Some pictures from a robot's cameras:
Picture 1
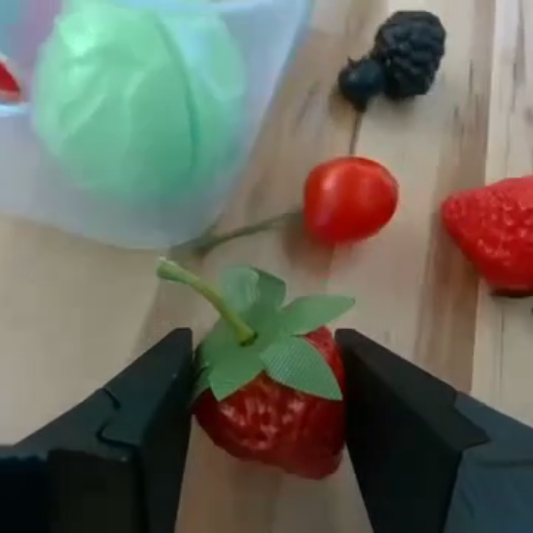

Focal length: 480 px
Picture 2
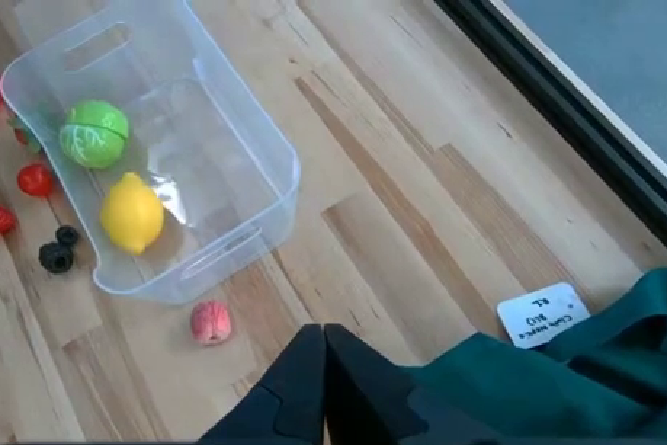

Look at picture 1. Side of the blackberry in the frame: right.
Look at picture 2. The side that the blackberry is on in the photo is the left.
